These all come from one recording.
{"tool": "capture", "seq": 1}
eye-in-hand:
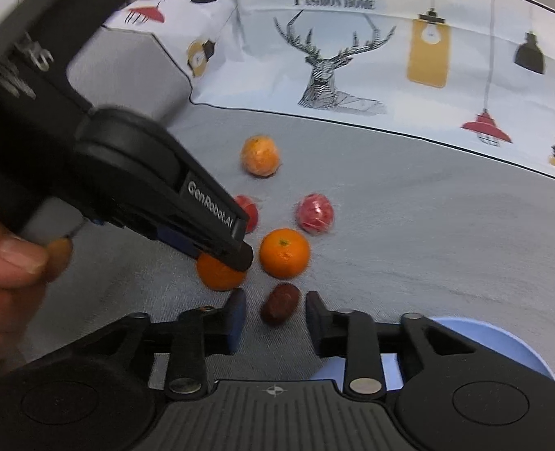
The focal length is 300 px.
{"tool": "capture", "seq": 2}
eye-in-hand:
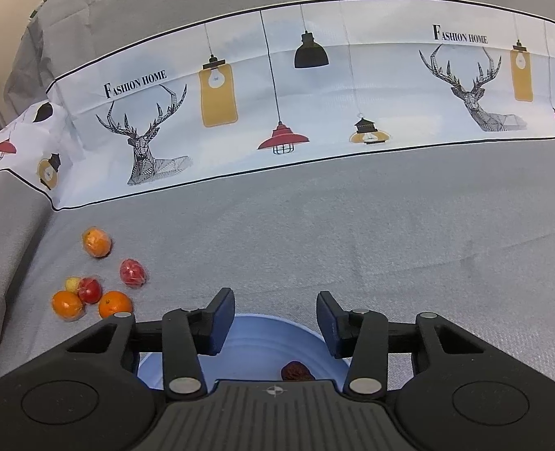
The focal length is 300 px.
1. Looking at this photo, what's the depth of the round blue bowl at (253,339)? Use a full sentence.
The distance from the camera to the round blue bowl at (253,339) comes out to 244 mm.
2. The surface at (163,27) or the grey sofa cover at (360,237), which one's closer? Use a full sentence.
The grey sofa cover at (360,237) and the surface at (163,27) differ in depth, and the closer of them is the grey sofa cover at (360,237).
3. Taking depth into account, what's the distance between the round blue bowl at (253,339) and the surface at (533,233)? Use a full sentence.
The round blue bowl at (253,339) and the surface at (533,233) sit about 325 mm from each other.
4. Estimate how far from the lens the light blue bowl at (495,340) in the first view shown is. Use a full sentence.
The light blue bowl at (495,340) in the first view shown sits 152 mm from the camera.
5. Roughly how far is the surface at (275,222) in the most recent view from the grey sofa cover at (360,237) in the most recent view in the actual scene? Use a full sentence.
The segment joining the surface at (275,222) in the most recent view and the grey sofa cover at (360,237) in the most recent view has a length of 99 mm.
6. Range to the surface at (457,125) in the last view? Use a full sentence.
From where the picture was taken, the surface at (457,125) in the last view is about 434 mm away.
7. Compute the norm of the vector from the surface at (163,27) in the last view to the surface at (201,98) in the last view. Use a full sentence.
The distance of the surface at (163,27) in the last view from the surface at (201,98) in the last view is about 155 mm.
